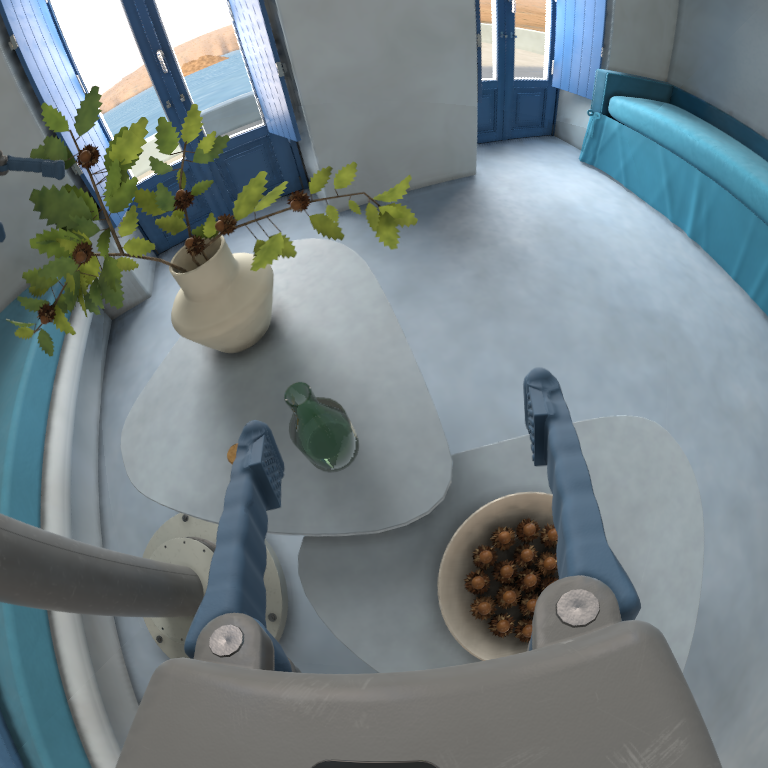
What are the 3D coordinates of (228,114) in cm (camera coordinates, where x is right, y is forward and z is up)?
(-178.3, 304.7, 309.0)

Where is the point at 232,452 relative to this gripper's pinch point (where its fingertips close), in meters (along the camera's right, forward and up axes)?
(-0.268, 0.400, -0.099)

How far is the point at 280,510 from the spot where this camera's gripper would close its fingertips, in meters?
0.458

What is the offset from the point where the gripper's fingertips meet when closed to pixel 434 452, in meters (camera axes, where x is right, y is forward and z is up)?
(0.076, 0.400, -0.092)

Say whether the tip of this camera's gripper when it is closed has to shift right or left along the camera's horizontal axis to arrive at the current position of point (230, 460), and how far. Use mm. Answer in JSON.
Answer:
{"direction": "left", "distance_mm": 269}

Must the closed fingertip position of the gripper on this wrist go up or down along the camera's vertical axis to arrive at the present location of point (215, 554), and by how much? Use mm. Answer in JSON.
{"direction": "down", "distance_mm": 33}

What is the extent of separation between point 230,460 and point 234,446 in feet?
0.086

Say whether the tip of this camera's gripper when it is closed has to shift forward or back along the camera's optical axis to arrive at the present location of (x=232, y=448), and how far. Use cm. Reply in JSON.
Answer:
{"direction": "forward", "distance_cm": 40.4}

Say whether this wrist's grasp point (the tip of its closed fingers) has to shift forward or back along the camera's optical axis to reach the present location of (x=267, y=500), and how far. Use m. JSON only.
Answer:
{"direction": "back", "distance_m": 0.029}

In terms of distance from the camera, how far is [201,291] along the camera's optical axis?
0.593 metres

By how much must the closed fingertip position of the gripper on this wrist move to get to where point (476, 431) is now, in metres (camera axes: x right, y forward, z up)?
(0.276, 0.893, -0.126)

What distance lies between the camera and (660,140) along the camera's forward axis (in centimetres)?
128.3

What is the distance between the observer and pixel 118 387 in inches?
53.48

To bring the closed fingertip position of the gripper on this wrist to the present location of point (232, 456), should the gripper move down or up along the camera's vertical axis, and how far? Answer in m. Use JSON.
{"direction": "down", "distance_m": 0.105}

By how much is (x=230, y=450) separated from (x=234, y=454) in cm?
1.2

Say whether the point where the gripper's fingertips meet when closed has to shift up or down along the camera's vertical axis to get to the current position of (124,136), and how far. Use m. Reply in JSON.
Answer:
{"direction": "up", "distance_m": 0.391}

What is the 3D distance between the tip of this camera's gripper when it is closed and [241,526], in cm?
9.2

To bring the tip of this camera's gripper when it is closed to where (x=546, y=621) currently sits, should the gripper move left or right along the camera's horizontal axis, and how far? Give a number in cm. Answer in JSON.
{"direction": "right", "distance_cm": 2.5}

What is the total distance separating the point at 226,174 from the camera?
1.719 meters
